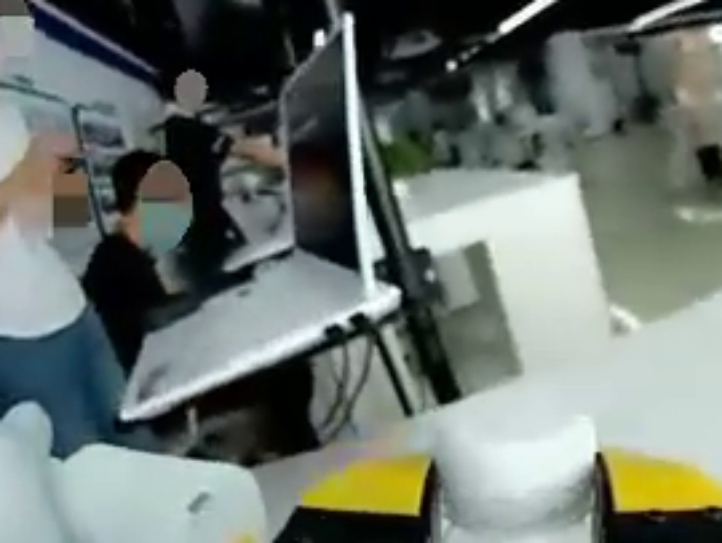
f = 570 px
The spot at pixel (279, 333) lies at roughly 50 centimetres from the camera.
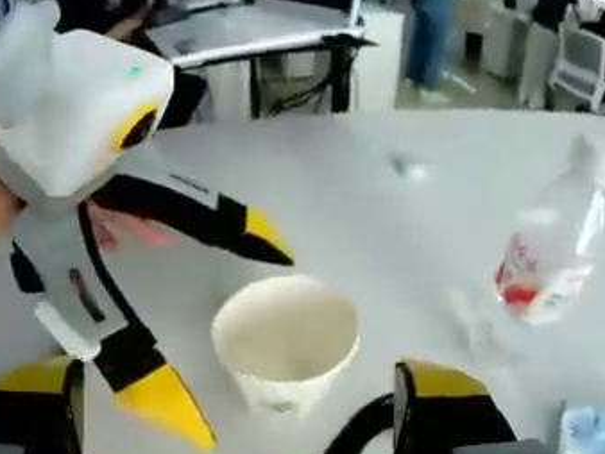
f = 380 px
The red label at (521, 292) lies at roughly 21 centimetres from the camera.
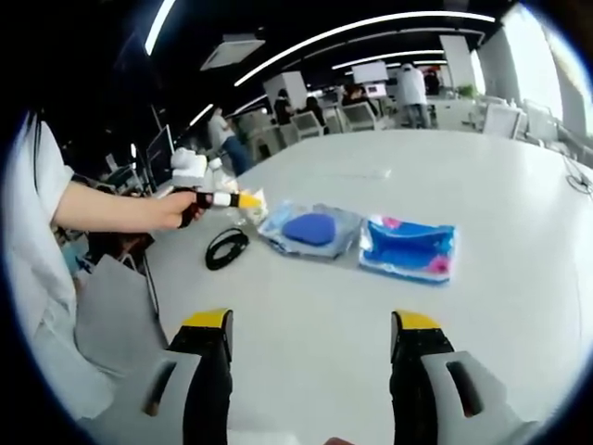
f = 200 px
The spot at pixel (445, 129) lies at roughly 212 centimetres from the camera.
